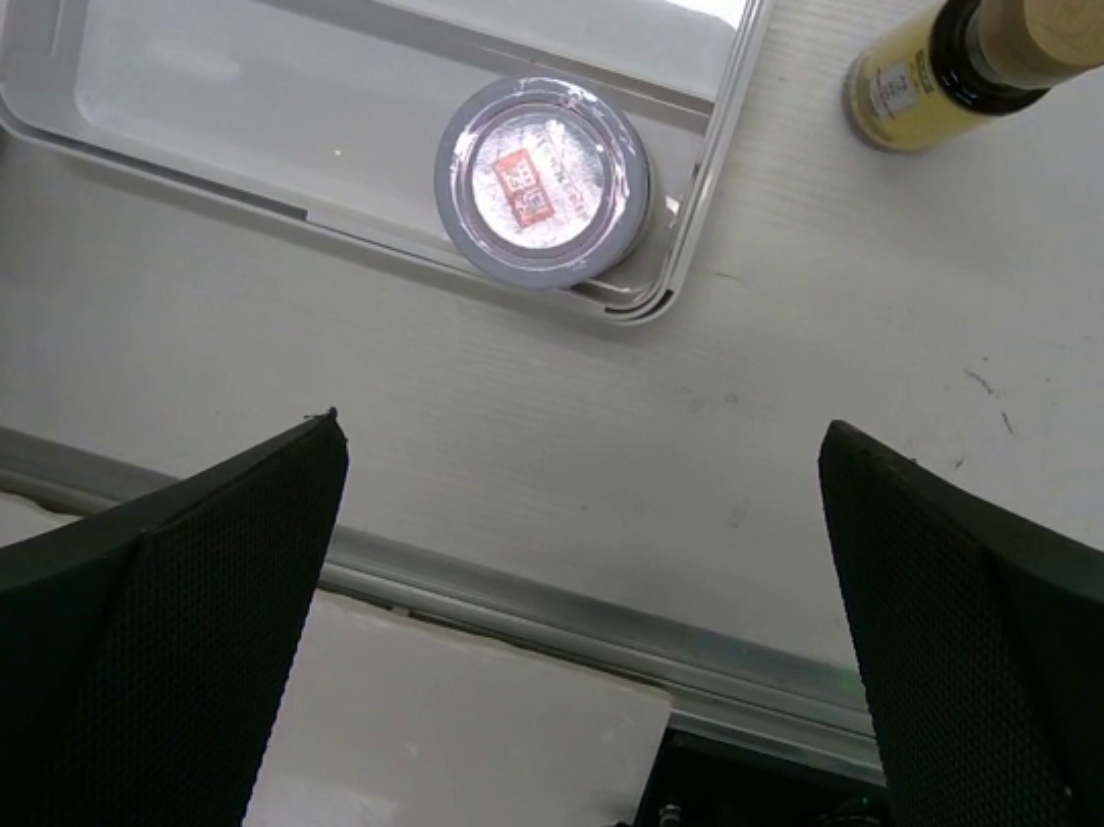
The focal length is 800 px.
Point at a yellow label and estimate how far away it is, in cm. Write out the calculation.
Location: (901, 108)
Edge pixels: (884, 38), (934, 143)
Span in the image = sqrt((934 - 884)^2 + (143 - 38)^2) = 116 px
Real span: about 3.8 cm
Depth = focal length * real span / span in the image = 800 * 3.8 / 116 = 26.2 cm
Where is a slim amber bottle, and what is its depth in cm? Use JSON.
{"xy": [1023, 31], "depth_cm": 17.0}
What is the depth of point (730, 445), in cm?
34.4
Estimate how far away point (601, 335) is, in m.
0.339
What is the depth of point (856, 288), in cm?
32.8
